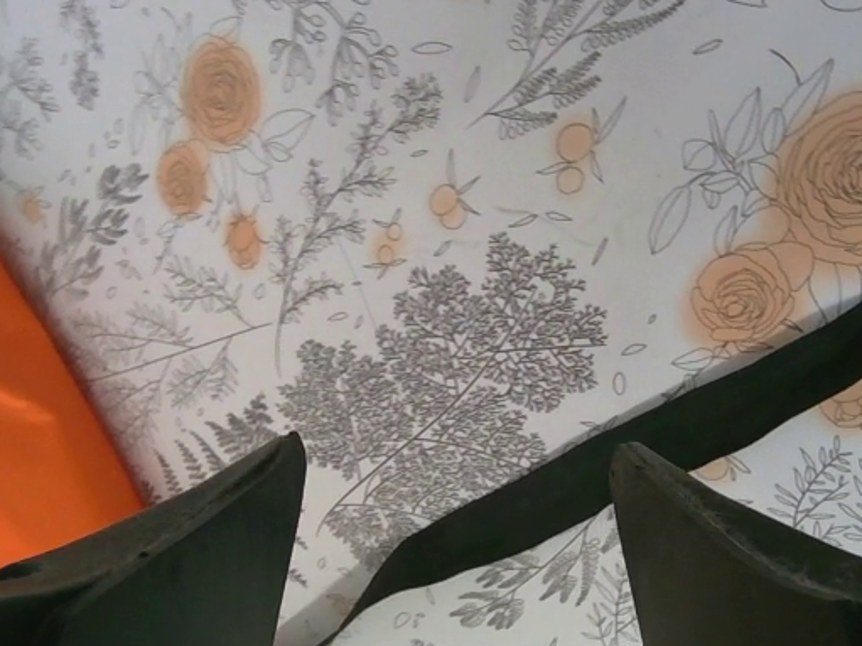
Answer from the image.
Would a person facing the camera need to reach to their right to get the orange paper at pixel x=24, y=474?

yes

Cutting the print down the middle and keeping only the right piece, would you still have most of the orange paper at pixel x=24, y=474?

no

